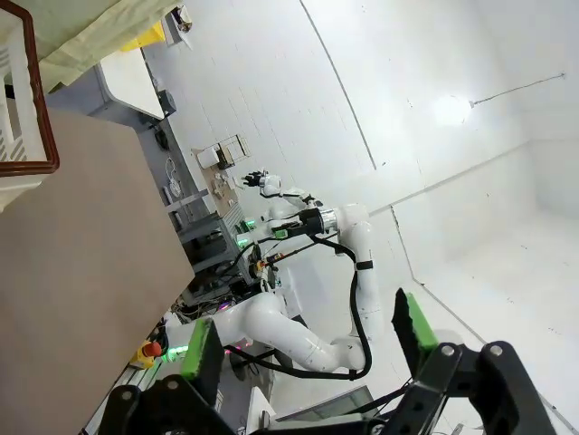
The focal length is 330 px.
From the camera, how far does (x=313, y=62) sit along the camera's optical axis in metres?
3.841

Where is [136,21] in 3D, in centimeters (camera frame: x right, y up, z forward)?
(-37.8, 49.1, 63.6)

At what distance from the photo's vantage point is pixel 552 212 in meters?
3.723

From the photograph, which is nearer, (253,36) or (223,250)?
(223,250)

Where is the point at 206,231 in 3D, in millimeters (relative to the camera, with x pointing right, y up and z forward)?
(-707, -77, 2713)

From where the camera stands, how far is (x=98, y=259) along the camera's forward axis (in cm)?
63.3

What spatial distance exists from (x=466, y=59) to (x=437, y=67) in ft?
1.596

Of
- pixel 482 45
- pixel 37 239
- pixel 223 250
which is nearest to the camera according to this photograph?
pixel 37 239

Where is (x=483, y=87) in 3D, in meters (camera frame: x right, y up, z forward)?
(2.642, 1.844, 3.695)

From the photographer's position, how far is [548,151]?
3434 millimetres

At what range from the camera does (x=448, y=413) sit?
2.002 meters

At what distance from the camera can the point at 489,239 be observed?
410.4cm

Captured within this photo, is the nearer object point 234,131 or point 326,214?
point 326,214

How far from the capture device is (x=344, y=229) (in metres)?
1.086

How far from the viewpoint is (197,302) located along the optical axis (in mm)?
2808

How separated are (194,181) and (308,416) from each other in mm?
3722

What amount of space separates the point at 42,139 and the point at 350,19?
434.5 centimetres

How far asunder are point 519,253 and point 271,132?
11.548 feet

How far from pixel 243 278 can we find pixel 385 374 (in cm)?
167.9

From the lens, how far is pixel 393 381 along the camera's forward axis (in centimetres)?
273.1

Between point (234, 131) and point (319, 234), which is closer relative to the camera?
point (319, 234)

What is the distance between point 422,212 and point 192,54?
12.294 feet

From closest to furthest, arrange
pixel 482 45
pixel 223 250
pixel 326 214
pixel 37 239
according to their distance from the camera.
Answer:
1. pixel 37 239
2. pixel 326 214
3. pixel 223 250
4. pixel 482 45
